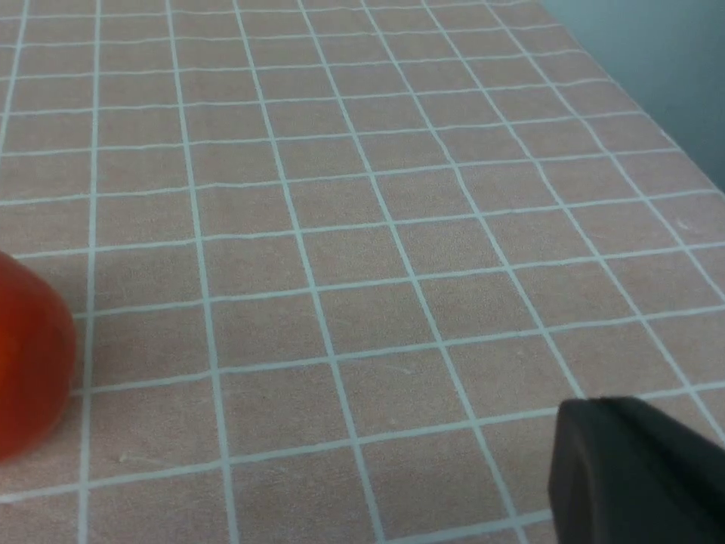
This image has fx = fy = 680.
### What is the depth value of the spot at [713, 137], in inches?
29.5 inches

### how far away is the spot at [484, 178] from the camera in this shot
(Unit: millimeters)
376 millimeters

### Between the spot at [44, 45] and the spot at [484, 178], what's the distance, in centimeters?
28.3 centimeters

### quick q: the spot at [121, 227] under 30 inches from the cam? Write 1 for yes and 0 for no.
1

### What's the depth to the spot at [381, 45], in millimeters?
462 millimeters

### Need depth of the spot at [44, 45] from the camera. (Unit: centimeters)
42.2 centimeters

